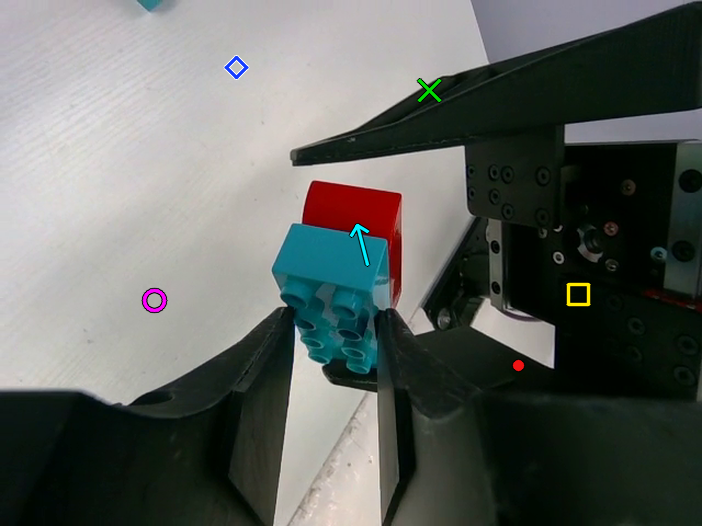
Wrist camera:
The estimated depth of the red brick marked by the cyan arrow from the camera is 14.0 cm.
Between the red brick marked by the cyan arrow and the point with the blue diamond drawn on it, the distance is 24.5 cm.
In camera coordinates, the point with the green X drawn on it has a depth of 16.0 cm.
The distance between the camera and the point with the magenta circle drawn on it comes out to 29.4 cm.
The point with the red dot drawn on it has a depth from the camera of 16.9 cm.
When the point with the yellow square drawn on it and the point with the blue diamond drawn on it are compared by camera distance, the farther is the point with the blue diamond drawn on it.
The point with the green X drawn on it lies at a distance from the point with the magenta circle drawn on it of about 22.9 cm.
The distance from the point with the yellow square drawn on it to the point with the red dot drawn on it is 3.7 cm.
